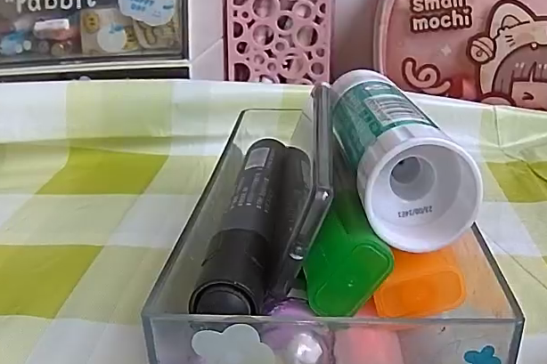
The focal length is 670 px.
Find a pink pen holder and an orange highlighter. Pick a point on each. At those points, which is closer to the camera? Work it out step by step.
Pink pen holder: pixel (279, 20), depth ≈ 42.3 cm
Orange highlighter: pixel (416, 283), depth ≈ 16.7 cm
Comparison: 16.7 < 42.3
Closer: orange highlighter
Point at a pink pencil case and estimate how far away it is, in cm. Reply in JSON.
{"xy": [532, 30], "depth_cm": 39.6}
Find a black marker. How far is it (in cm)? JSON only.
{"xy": [247, 235], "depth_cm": 17.1}
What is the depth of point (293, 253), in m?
0.162
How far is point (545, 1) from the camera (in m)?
0.388
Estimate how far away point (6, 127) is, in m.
0.315
